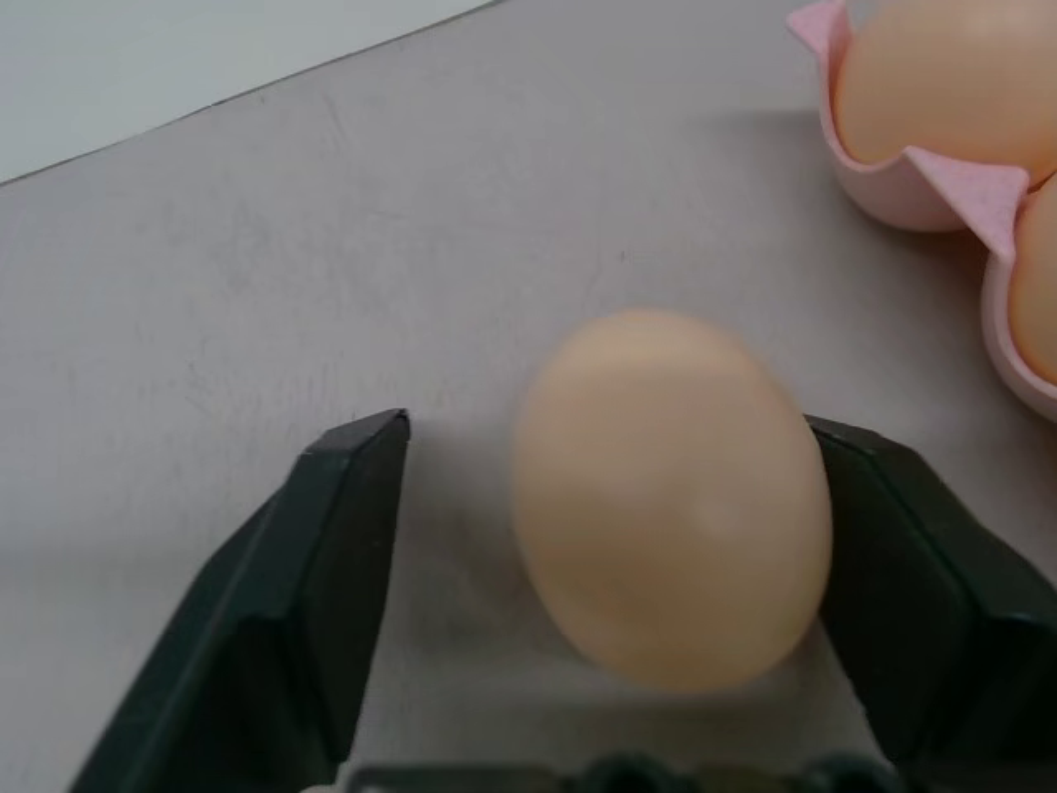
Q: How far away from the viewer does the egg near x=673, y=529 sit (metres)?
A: 0.072 m
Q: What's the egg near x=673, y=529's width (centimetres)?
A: 3.8 cm
